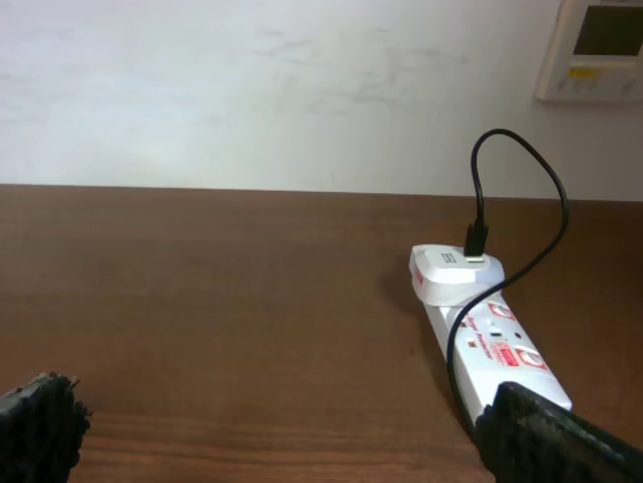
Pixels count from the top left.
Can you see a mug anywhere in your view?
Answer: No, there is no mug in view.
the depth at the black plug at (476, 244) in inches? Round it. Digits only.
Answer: 15
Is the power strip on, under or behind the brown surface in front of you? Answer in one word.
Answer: On
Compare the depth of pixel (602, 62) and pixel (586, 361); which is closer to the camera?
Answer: pixel (586, 361)
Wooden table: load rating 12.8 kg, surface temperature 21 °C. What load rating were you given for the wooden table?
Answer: The wooden table's load rating is 12.8 kg.
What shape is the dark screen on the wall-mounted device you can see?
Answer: A rectangle
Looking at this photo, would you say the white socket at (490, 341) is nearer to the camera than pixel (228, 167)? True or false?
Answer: True
